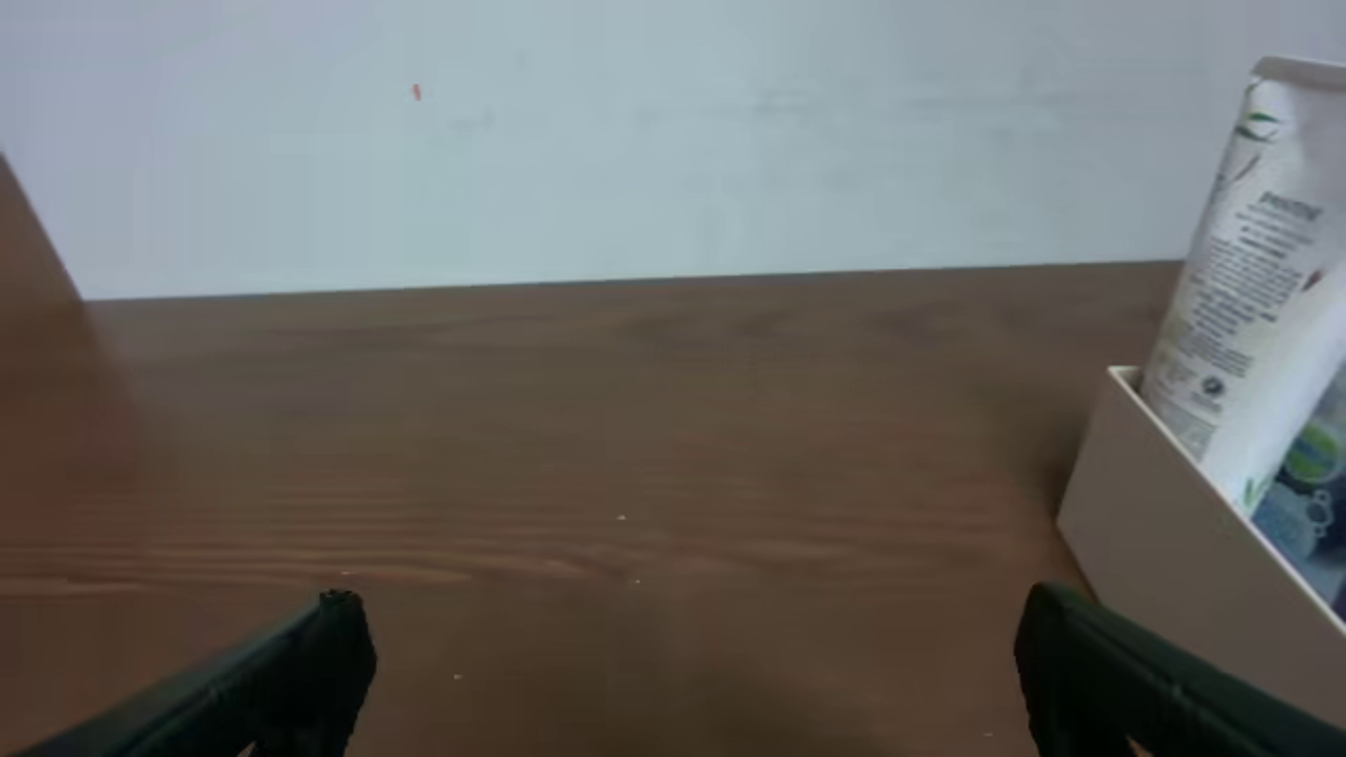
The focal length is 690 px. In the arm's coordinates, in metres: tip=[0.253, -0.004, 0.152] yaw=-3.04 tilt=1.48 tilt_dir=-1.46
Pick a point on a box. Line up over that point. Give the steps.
Box: pixel (1180, 566)
Going straight down, the gripper lands: below the picture
Offset right in the picture ≈ 0.175 m
Offset up in the picture ≈ 0.106 m
Picture right, in the arm's axes = (cos(yaw), sin(yaw)) = (cos(-3.04), sin(-3.04)) = (-0.995, -0.101)
Picture up, in the arm's axes = (-sin(yaw), cos(yaw)) = (0.101, -0.995)
Move = offset right × picture right + offset up × picture up = 0.175 × (-0.995, -0.101) + 0.106 × (0.101, -0.995) = (-0.163, -0.123) m
Target = tip + move = (0.253, -0.004) + (-0.163, -0.123) = (0.090, -0.127) m
Distance to move = √((-0.163)² + (-0.123)²) = 0.204 m
Lined up before moving (within 0.02 m)? 0.204 ≥ 0.02, so no
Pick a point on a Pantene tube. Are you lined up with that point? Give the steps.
Pantene tube: pixel (1250, 350)
Going straight down, the gripper lands: below the picture
Offset right in the picture ≈ 0.191 m
Offset up in the picture ≈ 0.136 m
Picture right, in the arm's axes = (cos(yaw), sin(yaw)) = (cos(-3.04), sin(-3.04)) = (-0.995, -0.101)
Picture up, in the arm's axes = (-sin(yaw), cos(yaw)) = (0.101, -0.995)
Move = offset right × picture right + offset up × picture up = 0.191 × (-0.995, -0.101) + 0.136 × (0.101, -0.995) = (-0.176, -0.155) m
Target = tip + move = (0.253, -0.004) + (-0.176, -0.155) = (0.077, -0.159) m
Distance to move = √((-0.176)² + (-0.155)²) = 0.235 m
Lined up (within 0.02 m)? 0.235 ≥ 0.02, so no
